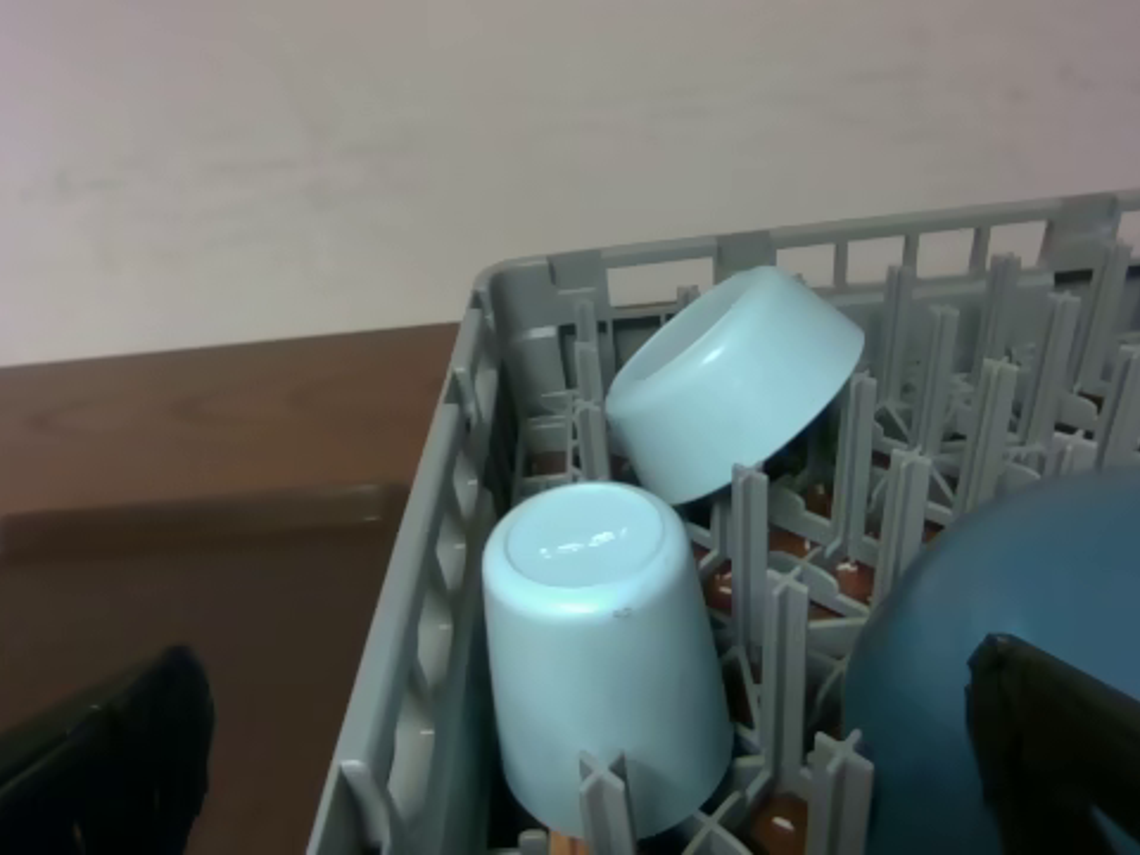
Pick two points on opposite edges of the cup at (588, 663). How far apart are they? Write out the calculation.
True size ≈ 6.3 cm
Opposite edges: (492, 682), (711, 641)
Apparent size = √((711 - 492)² + (682 - 641)²) = 223 px
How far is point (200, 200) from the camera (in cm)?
58.4
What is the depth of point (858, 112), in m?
0.531
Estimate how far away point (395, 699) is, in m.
0.191
